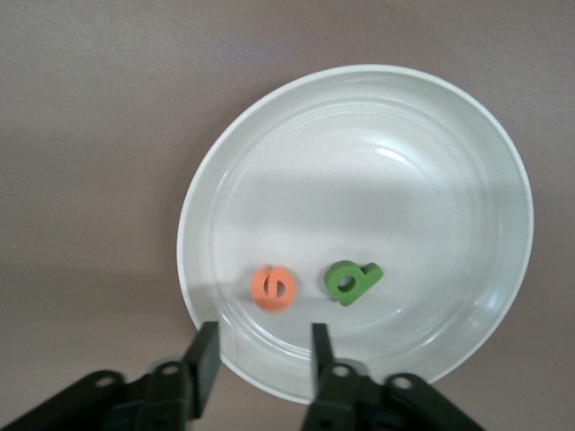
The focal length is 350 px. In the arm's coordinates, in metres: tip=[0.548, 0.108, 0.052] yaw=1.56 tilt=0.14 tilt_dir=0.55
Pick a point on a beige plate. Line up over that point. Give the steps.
Beige plate: at (431, 180)
Where the gripper would land: (265, 298)
Error right in the picture ≈ 0.099 m
Error up in the picture ≈ 0.068 m
Picture right, in the arm's axes = (cos(yaw), sin(yaw)) = (cos(1.56), sin(1.56)) = (0.011, 1.000)
Picture up, in the arm's axes = (-sin(yaw), cos(yaw)) = (-1.000, 0.011)
Move = error right × picture right + error up × picture up = 0.099 × (0.011, 1.000) + 0.068 × (-1.000, 0.011) = (-0.067, 0.100) m
New position = tip + move = (0.548, 0.108) + (-0.067, 0.100) = (0.481, 0.208) m
Length of the move = √((-0.067)² + 0.100²) = 0.120 m
Lined up already (within 0.02 m)? 0.120 ≥ 0.02, so no
